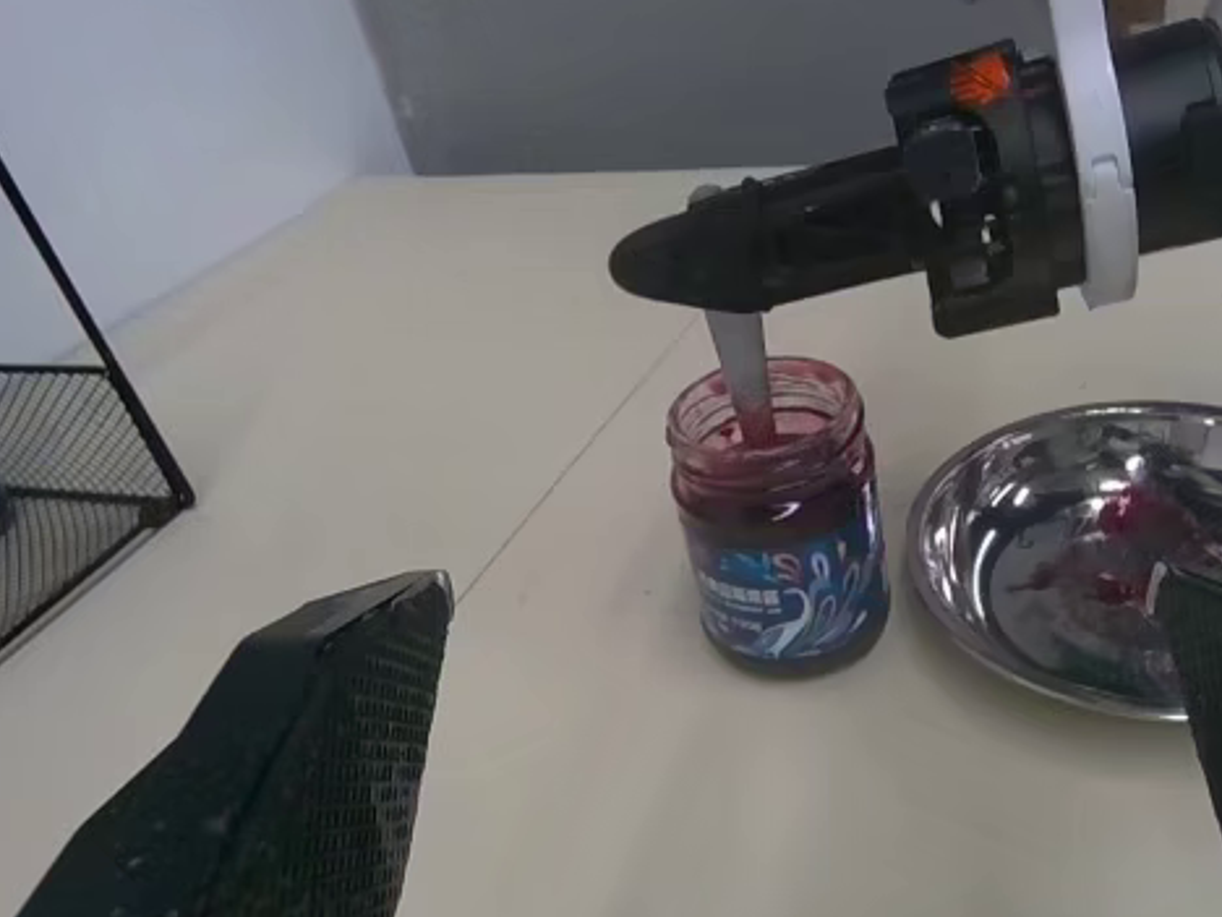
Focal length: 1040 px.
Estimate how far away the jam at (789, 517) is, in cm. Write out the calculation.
Actual size ≈ 5.2 cm
Endpoints: (689, 540), (875, 498)
Size in pixels = √((875 - 689)² + (540 - 498)²) = 191 px
Distance = focal length × actual size / size in pixels = 1040 × 5.2 / 191 = 28.3 cm
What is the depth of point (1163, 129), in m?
0.200
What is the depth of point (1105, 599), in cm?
29.9
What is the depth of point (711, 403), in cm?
27.5
